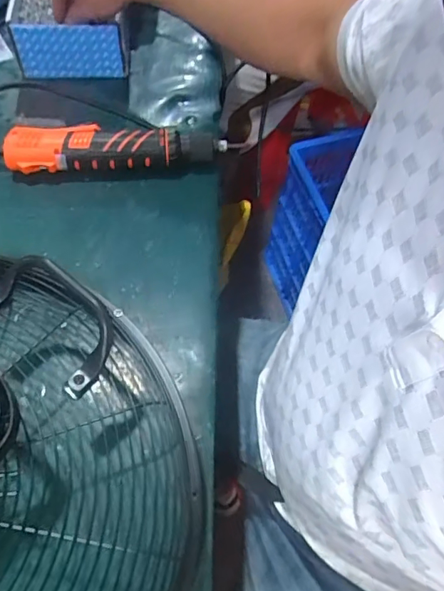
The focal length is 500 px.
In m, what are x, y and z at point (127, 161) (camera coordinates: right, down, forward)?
(-0.103, -0.146, 0.545)

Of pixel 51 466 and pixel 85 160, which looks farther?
pixel 85 160

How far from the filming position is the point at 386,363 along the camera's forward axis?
30.5 cm

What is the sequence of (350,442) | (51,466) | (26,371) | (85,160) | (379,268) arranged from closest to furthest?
(379,268), (350,442), (51,466), (26,371), (85,160)

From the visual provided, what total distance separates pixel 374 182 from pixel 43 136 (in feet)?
1.238

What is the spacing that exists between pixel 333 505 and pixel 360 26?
14.55 inches

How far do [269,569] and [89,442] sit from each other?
11.60 inches

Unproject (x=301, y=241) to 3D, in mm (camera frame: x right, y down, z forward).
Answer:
(188, -130, 1190)

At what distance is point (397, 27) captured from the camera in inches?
14.05

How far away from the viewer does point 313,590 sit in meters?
0.532

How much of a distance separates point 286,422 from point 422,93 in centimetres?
28.2

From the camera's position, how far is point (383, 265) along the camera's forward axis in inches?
12.38

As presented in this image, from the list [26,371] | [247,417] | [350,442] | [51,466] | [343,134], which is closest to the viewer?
[350,442]

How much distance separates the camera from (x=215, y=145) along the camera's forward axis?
55.5 centimetres

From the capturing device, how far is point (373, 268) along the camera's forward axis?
1.065 ft

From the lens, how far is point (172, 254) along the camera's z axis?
0.523 m

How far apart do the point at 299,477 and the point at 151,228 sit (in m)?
0.290

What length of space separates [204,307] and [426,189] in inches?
9.94

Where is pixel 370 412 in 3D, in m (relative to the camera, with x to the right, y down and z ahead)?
(0.097, 0.076, 0.325)

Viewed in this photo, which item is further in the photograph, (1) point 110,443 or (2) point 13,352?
(2) point 13,352

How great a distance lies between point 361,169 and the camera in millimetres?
364

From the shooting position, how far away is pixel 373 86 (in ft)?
1.260
